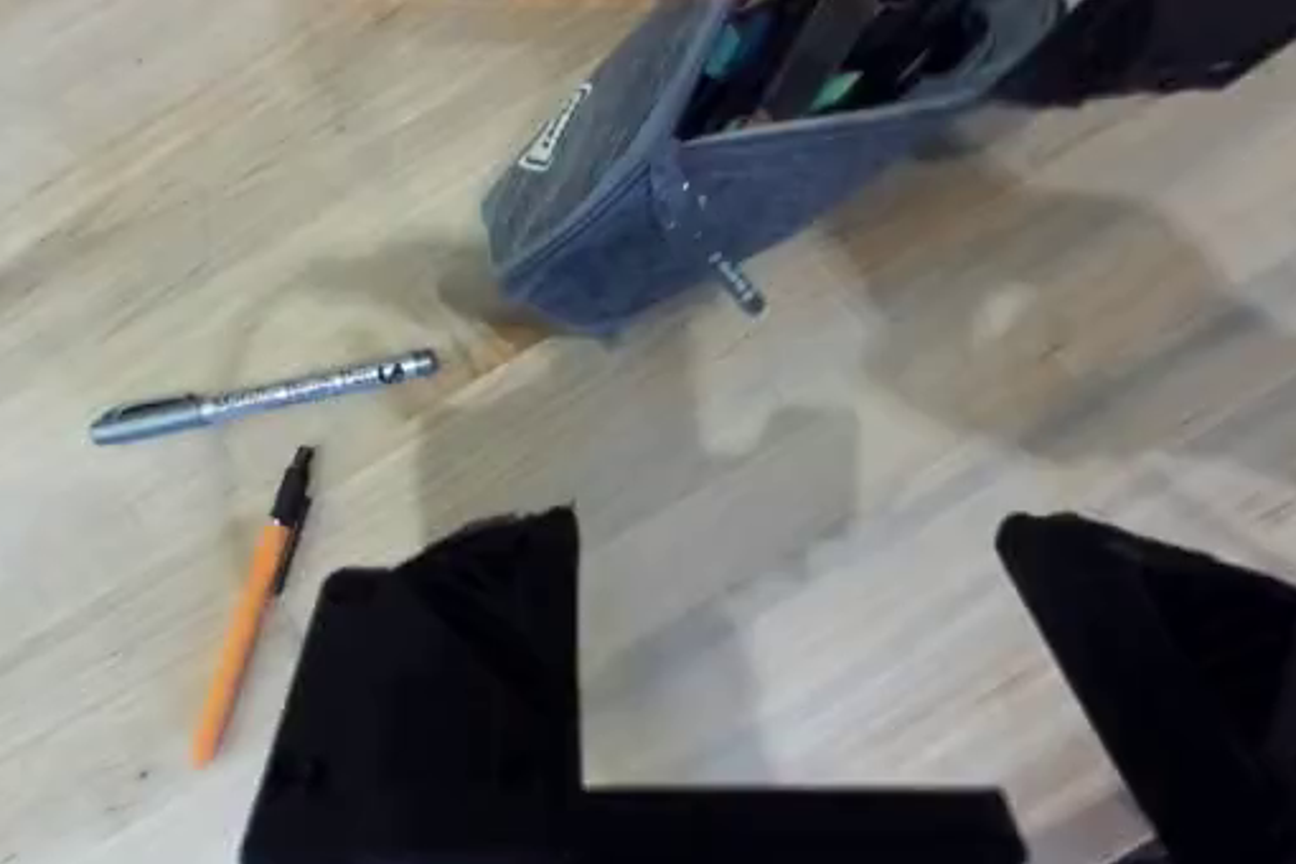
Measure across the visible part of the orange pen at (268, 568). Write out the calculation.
Actual span ~ 14.6 cm
Edges: (198, 766), (312, 448)
Apparent span = sqrt((312 - 198)**2 + (766 - 448)**2) = 338 px
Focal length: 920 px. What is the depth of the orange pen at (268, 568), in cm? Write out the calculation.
Distance from the camera = focal length * actual span / apparent span = 920 * 14.6 / 338 = 39.7 cm
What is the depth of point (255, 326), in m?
0.388
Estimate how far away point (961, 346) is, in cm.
41.9
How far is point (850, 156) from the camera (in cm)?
33.5
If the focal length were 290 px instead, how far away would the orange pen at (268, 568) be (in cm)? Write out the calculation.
Distance from the camera = focal length * actual span / apparent span = 290 * 14.6 / 338 = 12.5 cm
